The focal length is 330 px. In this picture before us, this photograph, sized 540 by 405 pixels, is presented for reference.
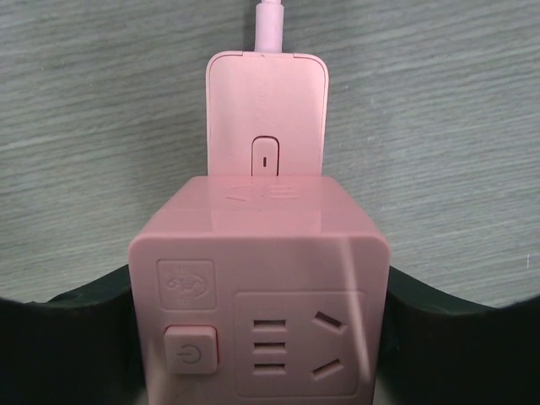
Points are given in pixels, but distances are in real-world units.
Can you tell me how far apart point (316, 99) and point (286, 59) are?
18 mm

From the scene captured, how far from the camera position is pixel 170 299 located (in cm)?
7.1

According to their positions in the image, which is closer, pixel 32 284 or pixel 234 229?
pixel 234 229

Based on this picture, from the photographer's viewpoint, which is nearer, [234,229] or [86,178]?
[234,229]

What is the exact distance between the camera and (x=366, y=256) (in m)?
0.07

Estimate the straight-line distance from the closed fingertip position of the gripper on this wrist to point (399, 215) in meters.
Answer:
0.07

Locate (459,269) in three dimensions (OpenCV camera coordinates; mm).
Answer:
(101, 36, 176)

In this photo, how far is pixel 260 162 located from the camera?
123 millimetres

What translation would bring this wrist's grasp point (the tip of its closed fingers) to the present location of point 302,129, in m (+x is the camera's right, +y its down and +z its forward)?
(0.014, -0.045, -0.028)

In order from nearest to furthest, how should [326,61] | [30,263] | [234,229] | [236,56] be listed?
[234,229], [236,56], [326,61], [30,263]

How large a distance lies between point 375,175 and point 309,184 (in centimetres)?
6.2

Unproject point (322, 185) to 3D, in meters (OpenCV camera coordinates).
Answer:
(0.017, -0.006, 0.108)

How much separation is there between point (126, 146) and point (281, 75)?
78 mm

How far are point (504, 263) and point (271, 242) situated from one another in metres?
0.17

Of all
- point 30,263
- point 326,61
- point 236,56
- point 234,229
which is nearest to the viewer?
point 234,229

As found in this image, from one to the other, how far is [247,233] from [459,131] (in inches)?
5.17

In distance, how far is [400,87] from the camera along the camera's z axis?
146 mm

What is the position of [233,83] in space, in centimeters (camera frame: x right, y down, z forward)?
(-1.3, -4.2, 11.6)

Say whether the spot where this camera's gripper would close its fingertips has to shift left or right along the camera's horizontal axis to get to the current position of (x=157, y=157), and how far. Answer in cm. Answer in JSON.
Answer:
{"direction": "left", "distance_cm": 4.9}

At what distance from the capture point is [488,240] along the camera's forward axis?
0.17 meters

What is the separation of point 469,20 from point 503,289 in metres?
0.14

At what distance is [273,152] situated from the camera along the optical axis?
0.12 m

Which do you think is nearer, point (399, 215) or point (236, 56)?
point (236, 56)

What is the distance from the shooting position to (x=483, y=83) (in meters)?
0.15

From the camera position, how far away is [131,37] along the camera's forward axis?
13.5cm

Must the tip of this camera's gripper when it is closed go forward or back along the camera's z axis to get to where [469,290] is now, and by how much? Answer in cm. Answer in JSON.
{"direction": "forward", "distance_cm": 3.1}

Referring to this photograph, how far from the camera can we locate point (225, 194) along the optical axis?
0.10 metres
